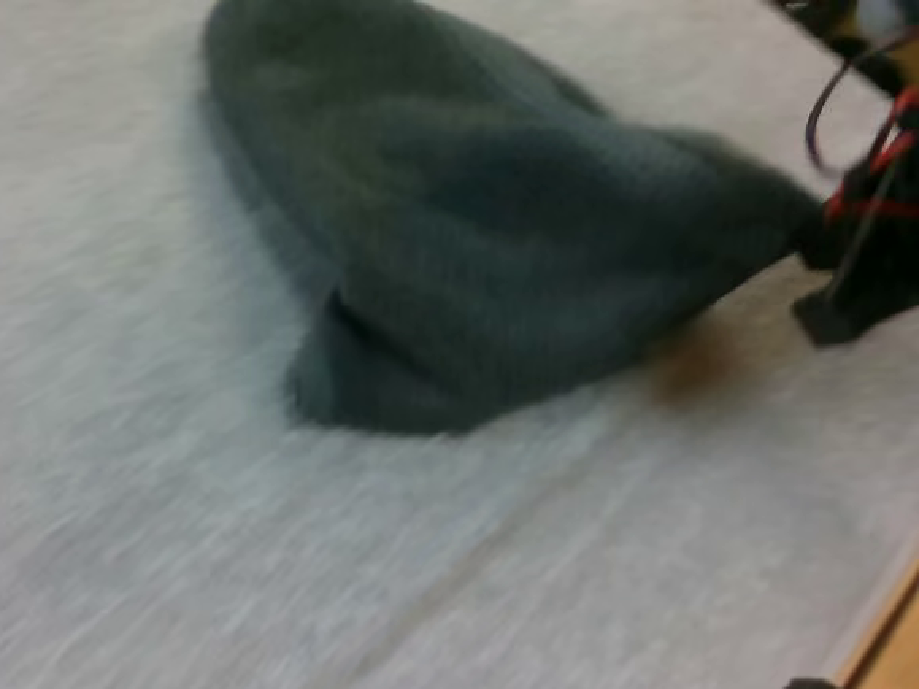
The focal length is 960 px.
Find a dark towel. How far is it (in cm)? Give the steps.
Location: (516, 238)
Endpoints: (291, 215), (805, 215)
Span in the image = 805 - 291 = 514 px
Real span ≈ 19.1 cm
Depth = focal length × real span / span in the image = 960 × 19.1 / 514 = 35.7 cm
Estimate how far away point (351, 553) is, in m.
0.345
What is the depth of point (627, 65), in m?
0.473
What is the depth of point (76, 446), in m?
0.339
